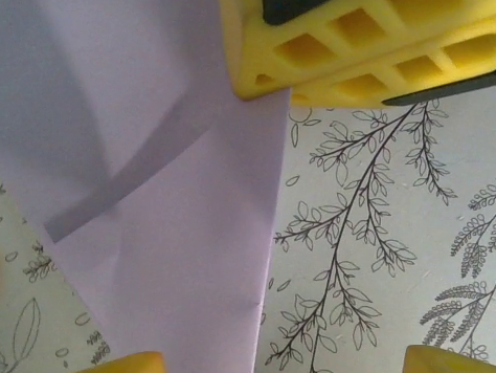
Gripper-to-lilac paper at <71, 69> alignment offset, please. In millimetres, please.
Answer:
78 left, then 56 up
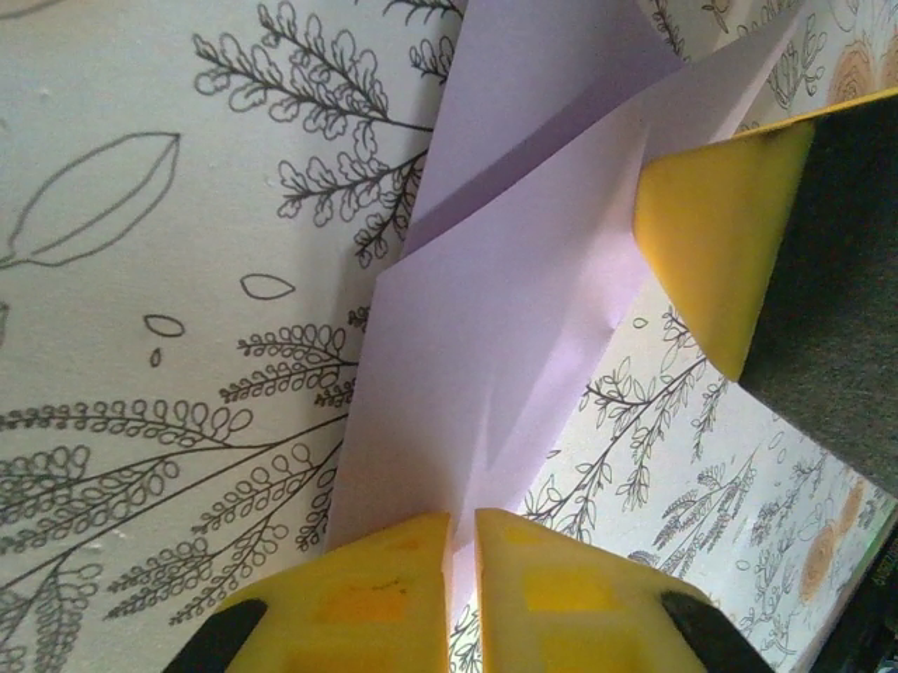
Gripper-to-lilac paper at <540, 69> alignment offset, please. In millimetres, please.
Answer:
13 right, then 72 up
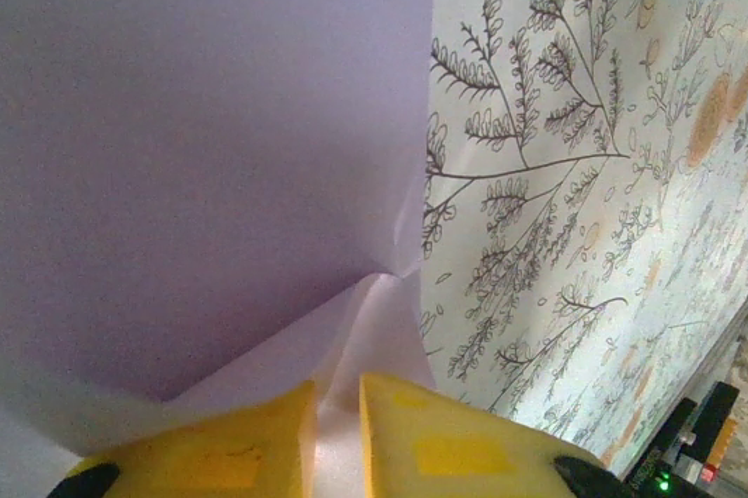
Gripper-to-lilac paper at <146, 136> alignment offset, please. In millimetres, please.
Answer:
21 left, then 53 up
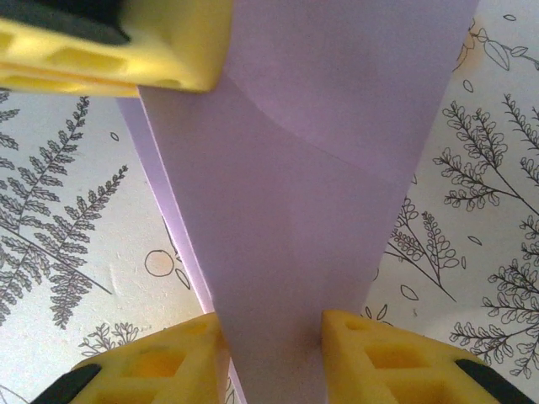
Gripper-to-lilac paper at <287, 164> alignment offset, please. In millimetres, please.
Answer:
3 right, then 42 up
